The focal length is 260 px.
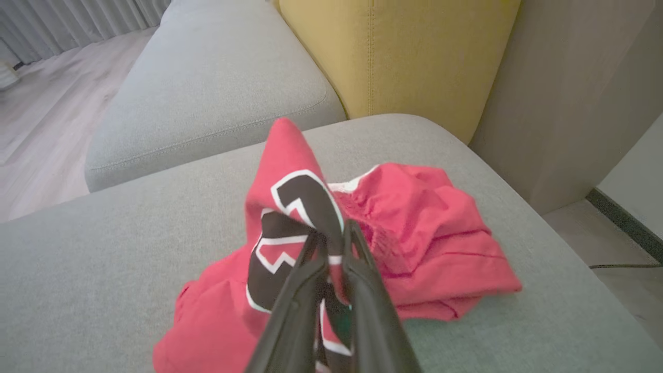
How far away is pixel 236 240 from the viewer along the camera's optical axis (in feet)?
0.846

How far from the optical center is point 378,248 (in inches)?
6.97

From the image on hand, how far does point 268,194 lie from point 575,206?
91.9cm

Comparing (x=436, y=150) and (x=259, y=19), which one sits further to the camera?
(x=259, y=19)

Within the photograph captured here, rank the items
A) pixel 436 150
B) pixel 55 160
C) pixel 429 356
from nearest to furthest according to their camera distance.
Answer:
pixel 429 356 → pixel 436 150 → pixel 55 160

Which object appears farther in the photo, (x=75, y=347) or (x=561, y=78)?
(x=561, y=78)

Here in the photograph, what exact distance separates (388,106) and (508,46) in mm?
256

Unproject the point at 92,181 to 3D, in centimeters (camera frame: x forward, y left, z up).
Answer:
(47.1, 45.8, 4.8)

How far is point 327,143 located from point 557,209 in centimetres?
71.9

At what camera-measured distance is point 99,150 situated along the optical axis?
48.2cm

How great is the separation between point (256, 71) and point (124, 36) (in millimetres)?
3185

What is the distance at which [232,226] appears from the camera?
27.1 cm

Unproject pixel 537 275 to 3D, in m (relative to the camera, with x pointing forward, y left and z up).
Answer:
(0.222, -0.183, -0.061)

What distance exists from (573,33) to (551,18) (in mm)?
43

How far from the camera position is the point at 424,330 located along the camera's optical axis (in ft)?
0.641

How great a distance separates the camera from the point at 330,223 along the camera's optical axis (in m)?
0.095

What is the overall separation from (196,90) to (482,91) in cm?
60.7

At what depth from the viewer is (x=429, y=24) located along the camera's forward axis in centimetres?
39.3

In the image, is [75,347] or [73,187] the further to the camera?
[73,187]

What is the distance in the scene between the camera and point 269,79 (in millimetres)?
556

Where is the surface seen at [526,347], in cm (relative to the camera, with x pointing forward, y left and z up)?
(18.5, -14.5, -10.5)

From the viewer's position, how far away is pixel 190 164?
383 millimetres

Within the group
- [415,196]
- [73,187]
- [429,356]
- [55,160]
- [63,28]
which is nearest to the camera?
[429,356]
